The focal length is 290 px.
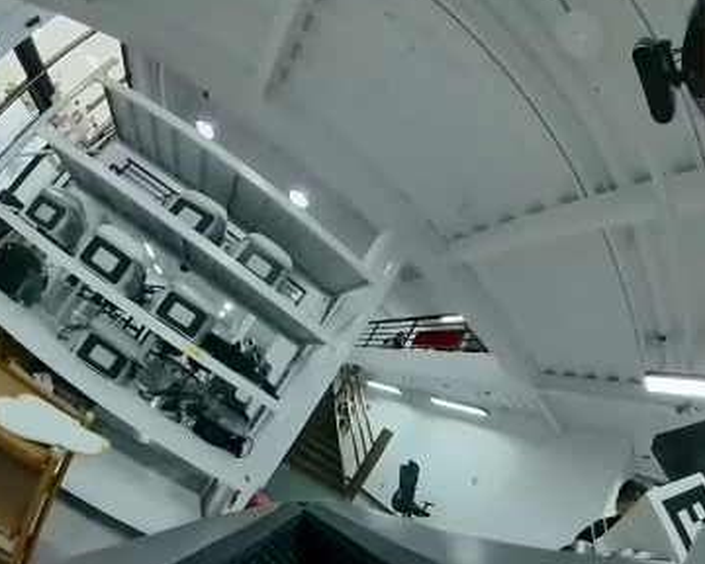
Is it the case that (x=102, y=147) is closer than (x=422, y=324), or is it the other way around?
(x=102, y=147)

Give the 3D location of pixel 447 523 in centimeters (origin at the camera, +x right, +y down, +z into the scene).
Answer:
(160.6, 348.6, 349.5)

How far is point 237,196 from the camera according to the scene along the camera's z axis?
5.510 ft

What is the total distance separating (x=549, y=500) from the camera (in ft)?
9.675

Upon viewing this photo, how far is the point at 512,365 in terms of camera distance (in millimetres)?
3009

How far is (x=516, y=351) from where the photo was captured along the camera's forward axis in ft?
9.917

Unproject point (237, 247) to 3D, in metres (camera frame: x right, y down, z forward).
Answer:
(-0.560, -0.187, 1.433)

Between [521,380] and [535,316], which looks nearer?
[535,316]

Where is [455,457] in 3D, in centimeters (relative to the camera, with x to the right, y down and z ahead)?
(183.3, 280.9, 435.6)

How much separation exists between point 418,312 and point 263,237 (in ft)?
15.837

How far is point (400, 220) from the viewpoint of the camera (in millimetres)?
2472

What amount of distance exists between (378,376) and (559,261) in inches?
186.96

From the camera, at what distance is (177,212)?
136.2cm

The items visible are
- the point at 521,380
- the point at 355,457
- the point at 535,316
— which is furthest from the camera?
the point at 355,457

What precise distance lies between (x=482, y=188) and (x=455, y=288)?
0.920 metres

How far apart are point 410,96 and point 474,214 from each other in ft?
3.121

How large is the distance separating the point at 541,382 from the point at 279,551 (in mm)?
3906

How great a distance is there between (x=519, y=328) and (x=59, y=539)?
3.831 m

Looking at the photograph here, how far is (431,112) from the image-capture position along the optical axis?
1.841m

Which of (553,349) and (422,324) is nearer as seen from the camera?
(553,349)

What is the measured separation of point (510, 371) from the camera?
310.1cm

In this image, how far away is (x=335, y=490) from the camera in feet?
12.853

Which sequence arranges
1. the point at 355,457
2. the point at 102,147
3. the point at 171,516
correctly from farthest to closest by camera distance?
the point at 355,457 → the point at 102,147 → the point at 171,516
